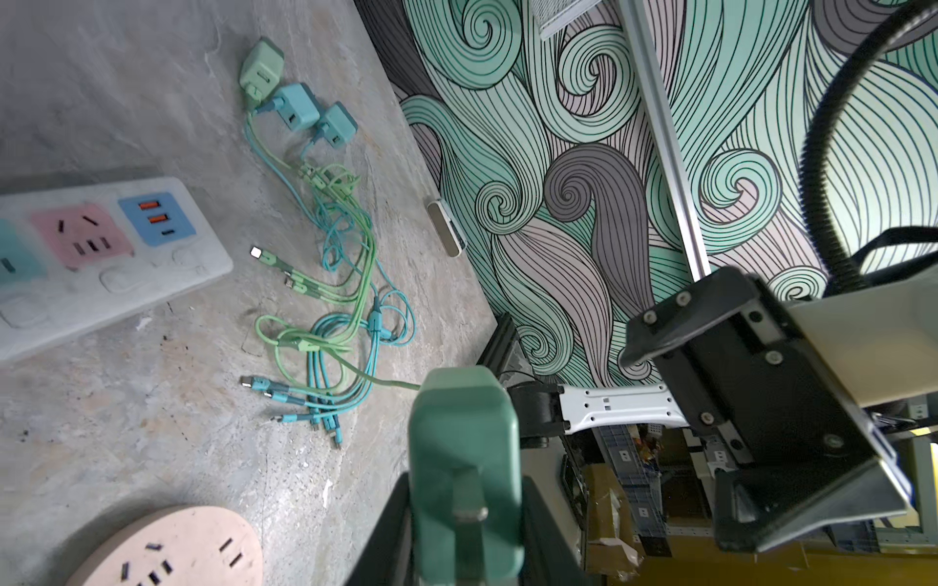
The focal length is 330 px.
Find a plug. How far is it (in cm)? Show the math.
Position in the image: (262, 68)
Endpoints: (246, 95), (277, 47)
Size in the image = √((277 - 246)² + (95 - 47)²) = 57 px
True size ≈ 6.1 cm
Distance = focal length × true size / size in the image = 330 × 6.1 / 57 = 35.3 cm
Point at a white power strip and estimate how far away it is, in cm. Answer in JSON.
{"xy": [102, 249], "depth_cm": 21.0}
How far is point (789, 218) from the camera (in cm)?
55.9
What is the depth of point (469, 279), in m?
0.692
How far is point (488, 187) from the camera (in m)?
0.723
